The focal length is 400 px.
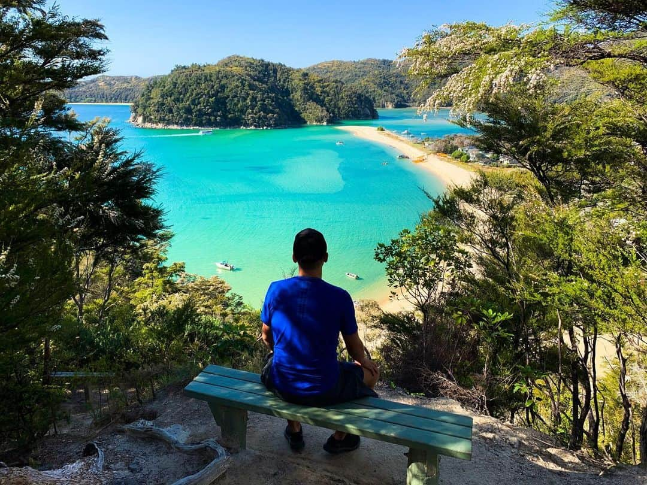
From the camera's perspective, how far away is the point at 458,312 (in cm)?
488

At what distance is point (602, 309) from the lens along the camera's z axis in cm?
314

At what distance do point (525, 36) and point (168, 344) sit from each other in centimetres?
508

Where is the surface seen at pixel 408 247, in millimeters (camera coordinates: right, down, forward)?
(1063, 64, 4988)

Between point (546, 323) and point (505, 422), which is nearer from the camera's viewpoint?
point (505, 422)

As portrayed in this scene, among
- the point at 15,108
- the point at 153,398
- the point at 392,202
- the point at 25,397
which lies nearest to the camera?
the point at 25,397

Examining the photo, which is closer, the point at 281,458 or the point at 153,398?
the point at 281,458

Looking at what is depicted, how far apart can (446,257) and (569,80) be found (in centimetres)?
236

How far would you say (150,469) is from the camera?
6.66 feet

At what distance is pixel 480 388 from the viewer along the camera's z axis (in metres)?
4.09

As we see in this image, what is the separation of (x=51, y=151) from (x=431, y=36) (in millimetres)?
5675

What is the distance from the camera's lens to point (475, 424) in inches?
123

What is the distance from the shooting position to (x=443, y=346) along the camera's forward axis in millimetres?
4848

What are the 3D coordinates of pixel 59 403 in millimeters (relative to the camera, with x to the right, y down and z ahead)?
(-2045, 1244, 3074)

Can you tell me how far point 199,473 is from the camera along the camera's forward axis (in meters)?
1.84

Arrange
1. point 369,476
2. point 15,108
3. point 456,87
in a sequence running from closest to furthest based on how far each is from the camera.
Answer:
point 369,476
point 456,87
point 15,108

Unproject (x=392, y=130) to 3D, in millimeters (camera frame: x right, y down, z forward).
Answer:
(13193, -21303, 75812)

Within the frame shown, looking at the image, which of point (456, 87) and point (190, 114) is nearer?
point (456, 87)

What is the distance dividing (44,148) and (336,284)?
11.4m

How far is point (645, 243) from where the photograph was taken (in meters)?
3.35

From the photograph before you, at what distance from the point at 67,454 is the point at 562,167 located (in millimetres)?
5426

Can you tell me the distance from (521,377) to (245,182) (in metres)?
35.8

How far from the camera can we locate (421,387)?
4.18 meters
